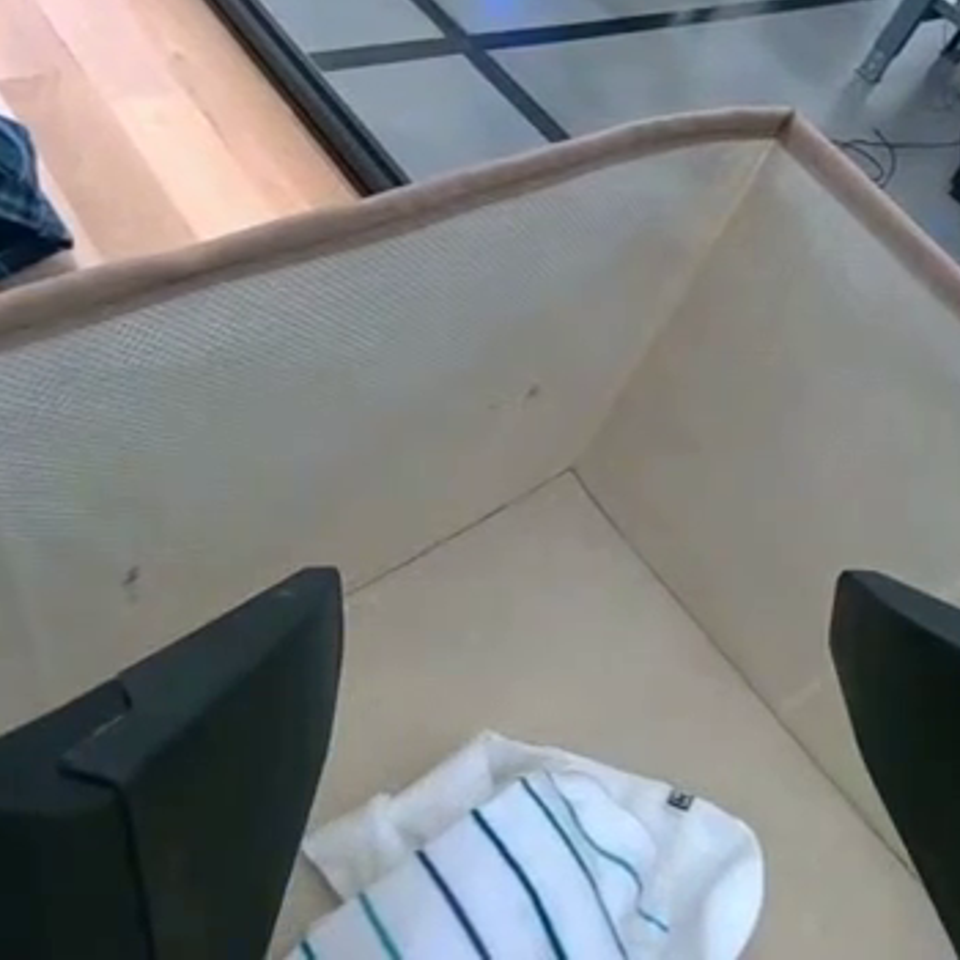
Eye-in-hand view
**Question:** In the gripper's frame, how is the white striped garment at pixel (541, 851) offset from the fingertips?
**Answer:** 0.002 metres left, 0.154 metres down, 0.121 metres forward

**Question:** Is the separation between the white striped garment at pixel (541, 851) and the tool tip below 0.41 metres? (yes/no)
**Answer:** yes

